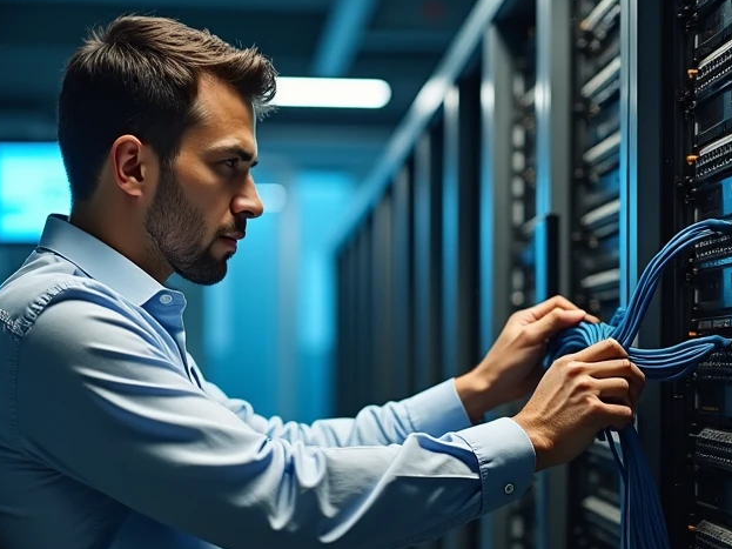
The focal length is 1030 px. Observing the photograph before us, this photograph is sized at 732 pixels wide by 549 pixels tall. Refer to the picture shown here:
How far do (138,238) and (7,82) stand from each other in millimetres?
6301

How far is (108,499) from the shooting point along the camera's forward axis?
4.07ft

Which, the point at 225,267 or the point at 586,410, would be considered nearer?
the point at 586,410

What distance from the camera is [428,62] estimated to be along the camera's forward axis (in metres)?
6.82

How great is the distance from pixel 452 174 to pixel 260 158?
18.3ft

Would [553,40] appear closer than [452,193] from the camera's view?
Yes

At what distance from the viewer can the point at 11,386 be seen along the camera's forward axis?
1183 mm

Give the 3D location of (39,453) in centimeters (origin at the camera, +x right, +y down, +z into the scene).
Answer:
(-38, 21, 119)

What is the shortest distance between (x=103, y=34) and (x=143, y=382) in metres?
0.61

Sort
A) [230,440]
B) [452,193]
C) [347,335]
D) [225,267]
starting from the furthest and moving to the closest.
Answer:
1. [347,335]
2. [452,193]
3. [225,267]
4. [230,440]

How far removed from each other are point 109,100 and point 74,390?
1.48ft

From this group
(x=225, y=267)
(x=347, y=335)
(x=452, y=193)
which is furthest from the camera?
(x=347, y=335)

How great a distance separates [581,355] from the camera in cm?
121

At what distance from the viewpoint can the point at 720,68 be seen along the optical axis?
1188 millimetres

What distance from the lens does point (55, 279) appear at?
121 cm

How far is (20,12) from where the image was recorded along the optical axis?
620 cm

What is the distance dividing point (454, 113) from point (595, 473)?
3.78 ft

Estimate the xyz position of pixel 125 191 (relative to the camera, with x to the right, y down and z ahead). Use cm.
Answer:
(-32, -11, 140)

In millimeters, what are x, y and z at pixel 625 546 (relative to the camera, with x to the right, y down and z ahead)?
(308, 322, 1213)

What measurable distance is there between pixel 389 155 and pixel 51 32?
312 cm

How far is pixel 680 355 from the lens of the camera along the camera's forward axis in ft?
3.82

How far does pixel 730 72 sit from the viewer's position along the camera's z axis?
1160 millimetres

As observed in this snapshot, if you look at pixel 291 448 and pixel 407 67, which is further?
pixel 407 67
